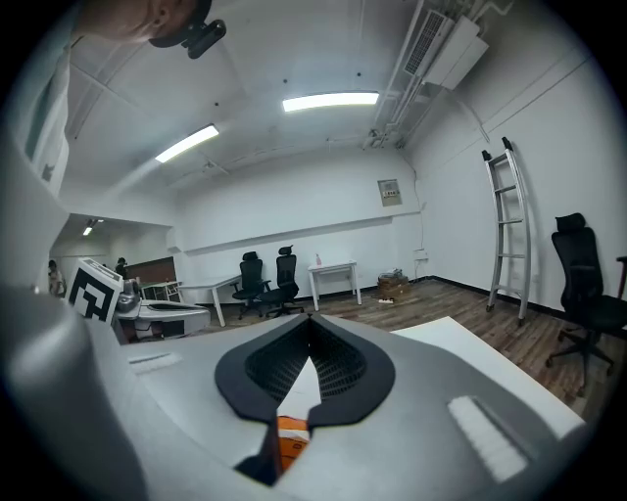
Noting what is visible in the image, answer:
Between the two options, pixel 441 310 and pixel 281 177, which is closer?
pixel 441 310

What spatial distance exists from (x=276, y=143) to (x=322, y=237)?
1.908 meters

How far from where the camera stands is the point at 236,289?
7.858 feet

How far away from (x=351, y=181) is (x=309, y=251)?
58.80 inches

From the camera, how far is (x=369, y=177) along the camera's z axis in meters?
2.479

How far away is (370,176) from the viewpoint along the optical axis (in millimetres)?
2477

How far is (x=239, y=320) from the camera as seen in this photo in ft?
6.897

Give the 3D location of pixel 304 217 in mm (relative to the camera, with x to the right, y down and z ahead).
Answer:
(-162, -485, 2576)

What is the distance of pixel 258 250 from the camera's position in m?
2.704

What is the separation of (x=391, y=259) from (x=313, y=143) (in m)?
2.542

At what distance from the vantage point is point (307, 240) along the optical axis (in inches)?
104.05

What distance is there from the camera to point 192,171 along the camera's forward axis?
91.21 inches

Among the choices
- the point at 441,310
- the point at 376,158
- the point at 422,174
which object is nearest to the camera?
the point at 441,310

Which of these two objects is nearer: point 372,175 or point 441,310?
point 441,310

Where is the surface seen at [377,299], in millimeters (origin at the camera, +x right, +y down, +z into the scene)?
(1017, 871, 2145)

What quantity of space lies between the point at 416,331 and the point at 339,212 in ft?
7.607

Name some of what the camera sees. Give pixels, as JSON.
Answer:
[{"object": "box", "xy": [291, 437]}]

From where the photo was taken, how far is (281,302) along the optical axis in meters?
2.124
